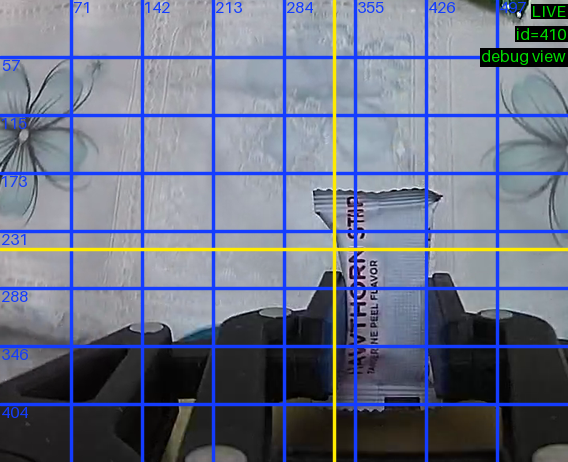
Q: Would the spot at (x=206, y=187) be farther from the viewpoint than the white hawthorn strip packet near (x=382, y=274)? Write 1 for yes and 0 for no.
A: 1
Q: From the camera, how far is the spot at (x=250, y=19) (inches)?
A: Judging by eye, the spot at (x=250, y=19) is 10.2 inches from the camera.
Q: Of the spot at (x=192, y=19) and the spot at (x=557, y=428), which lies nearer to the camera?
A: Comparing the spot at (x=192, y=19) and the spot at (x=557, y=428), the smaller distance from the camera belongs to the spot at (x=557, y=428).
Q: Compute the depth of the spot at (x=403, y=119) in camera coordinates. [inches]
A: The spot at (x=403, y=119) appears at a camera distance of 9.7 inches.
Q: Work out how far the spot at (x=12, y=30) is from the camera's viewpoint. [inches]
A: The scene depth at the spot at (x=12, y=30) is 10.9 inches.
